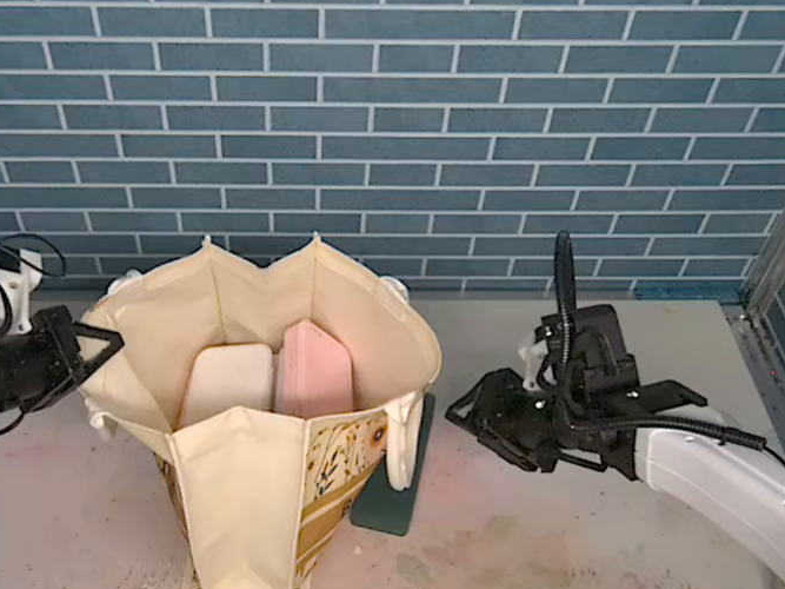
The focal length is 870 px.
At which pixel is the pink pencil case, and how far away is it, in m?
(314, 368), 0.929 m
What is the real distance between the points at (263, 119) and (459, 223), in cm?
30.3
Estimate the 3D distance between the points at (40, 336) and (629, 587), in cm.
67.8
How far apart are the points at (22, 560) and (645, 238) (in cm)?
91.1
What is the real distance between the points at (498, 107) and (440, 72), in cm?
8.8
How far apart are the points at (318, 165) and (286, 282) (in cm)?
29.6
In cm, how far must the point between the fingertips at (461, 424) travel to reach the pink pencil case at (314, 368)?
16.9
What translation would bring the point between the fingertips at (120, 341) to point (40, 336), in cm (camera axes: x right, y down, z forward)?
-4.9, -0.1, -9.2
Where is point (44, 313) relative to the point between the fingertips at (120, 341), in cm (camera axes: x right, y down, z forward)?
-4.4, -2.0, -10.0
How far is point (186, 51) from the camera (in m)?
0.98
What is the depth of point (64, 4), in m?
0.94
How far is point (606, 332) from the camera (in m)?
0.73
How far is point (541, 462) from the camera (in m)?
0.85
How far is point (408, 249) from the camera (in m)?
1.23
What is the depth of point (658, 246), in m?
1.22
